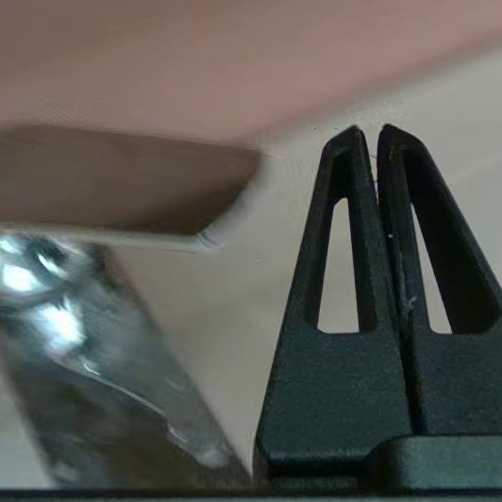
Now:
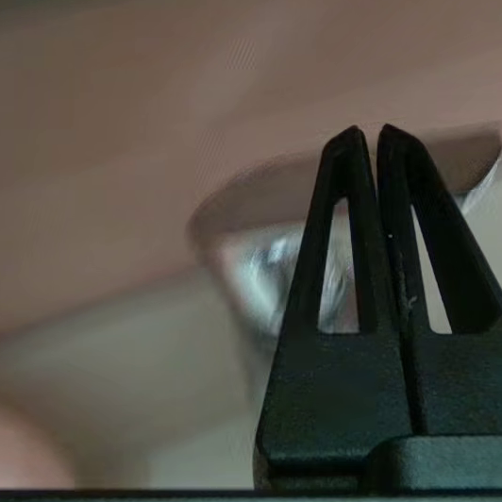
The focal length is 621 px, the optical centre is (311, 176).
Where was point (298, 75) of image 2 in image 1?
[43, 34]
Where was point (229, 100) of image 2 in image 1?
out of view
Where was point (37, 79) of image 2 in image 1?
out of view
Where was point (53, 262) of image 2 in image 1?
out of view
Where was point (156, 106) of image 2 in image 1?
out of view
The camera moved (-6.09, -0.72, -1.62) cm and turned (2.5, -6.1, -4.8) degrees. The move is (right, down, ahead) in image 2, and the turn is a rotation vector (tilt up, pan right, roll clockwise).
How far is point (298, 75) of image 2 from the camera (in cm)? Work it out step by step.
In image 1: (43, 34)
Lens distortion: small
Without the rotation = (43, 34) rotated by (-2.5, 6.1, 4.8) degrees = (131, 49)
Disparity in x = 131 - 298 = -167 px
Pixels from centre = 131 - 311 = -180 px
Depth = (focal length * move right - pixels from centre * move ahead) / disparity = (621 * (-6.09) - (-180) * (-1.62)) / (-167) = (-3781.89 - 291.6) / (-167) = -4073.49 / (-167) = 24.4 cm
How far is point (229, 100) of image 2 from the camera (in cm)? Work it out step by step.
In image 1: out of view, so can't triangulate
Estimated depth ~ 23.6 cm
